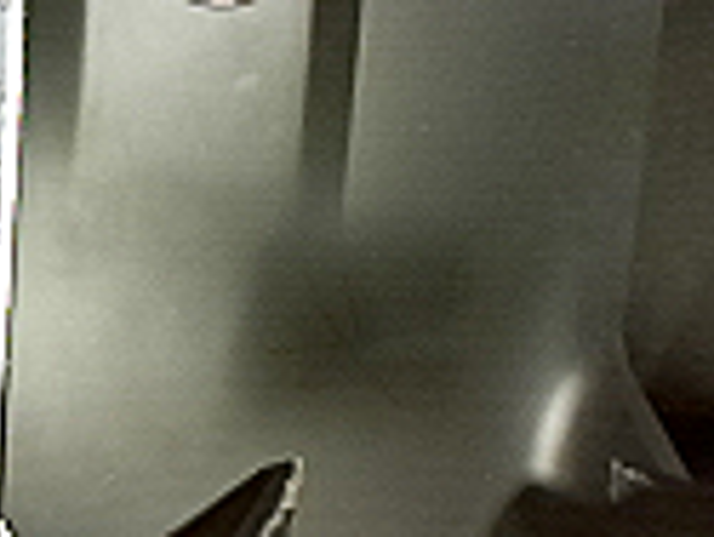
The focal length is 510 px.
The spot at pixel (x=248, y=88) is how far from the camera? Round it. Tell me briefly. Looks like 16 cm.
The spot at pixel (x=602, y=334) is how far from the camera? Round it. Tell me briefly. Looks like 20 cm.
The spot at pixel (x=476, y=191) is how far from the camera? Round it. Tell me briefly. Looks like 19 cm.
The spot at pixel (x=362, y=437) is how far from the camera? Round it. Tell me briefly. Looks like 18 cm.
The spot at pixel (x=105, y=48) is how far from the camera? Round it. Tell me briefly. Looks like 15 cm.
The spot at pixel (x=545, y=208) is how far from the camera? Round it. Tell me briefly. Looks like 20 cm.
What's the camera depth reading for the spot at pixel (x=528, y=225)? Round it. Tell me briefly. Looks like 20 cm.
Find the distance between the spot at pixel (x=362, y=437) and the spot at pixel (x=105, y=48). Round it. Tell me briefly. It comes to 15 cm.
